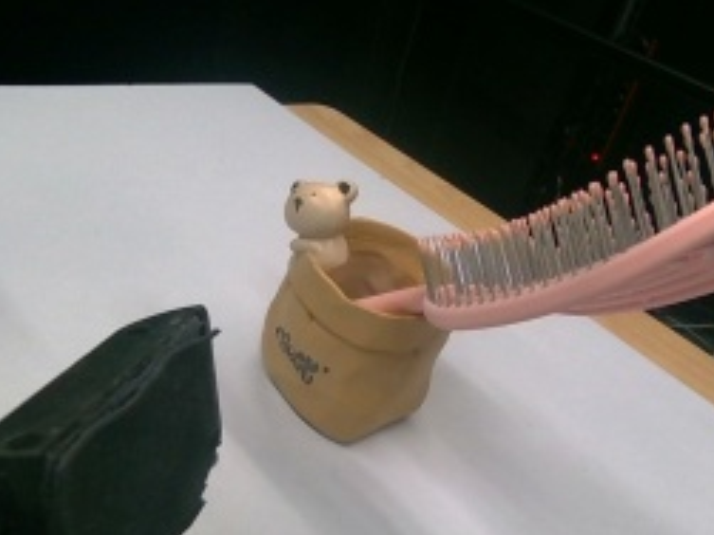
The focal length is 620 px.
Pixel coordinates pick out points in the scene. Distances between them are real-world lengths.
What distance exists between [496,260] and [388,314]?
72mm

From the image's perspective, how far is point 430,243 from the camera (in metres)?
0.200

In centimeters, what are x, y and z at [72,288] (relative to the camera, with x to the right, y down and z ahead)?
(-14.2, 1.1, 33.4)

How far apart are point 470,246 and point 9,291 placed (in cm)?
24.3

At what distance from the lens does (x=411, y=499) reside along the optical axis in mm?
264

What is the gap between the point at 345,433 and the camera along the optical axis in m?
0.276

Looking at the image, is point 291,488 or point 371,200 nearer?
point 291,488

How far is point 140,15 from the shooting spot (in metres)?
1.259

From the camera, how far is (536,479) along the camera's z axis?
28.7 cm

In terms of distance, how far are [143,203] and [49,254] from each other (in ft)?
0.254

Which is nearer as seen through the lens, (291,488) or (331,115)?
(291,488)

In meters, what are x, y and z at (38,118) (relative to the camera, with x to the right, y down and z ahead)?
(-0.224, -0.106, 0.479)

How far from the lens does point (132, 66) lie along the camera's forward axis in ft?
4.282

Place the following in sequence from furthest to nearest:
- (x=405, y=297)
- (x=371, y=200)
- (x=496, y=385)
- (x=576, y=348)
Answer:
(x=371, y=200)
(x=576, y=348)
(x=496, y=385)
(x=405, y=297)

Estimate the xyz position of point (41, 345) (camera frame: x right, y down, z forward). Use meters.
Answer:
(-0.140, 0.036, 0.297)

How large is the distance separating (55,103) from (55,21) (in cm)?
80.6

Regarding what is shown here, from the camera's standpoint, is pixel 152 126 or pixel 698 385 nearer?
pixel 698 385

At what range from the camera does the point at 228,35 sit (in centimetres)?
137.6

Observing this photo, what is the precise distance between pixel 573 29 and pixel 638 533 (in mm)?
1010

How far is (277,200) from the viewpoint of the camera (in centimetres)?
46.2

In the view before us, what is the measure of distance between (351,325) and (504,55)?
4.831ft

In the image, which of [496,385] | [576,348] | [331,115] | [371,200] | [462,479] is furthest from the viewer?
[331,115]

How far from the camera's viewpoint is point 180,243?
38.8cm
